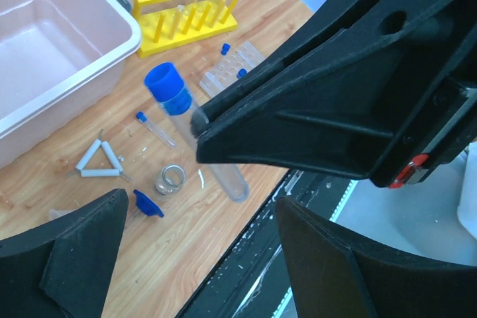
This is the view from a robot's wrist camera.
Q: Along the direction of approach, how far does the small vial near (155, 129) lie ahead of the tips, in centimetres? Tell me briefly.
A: 27.1 centimeters in the pointing direction.
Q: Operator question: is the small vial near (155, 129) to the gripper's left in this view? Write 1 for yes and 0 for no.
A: 1
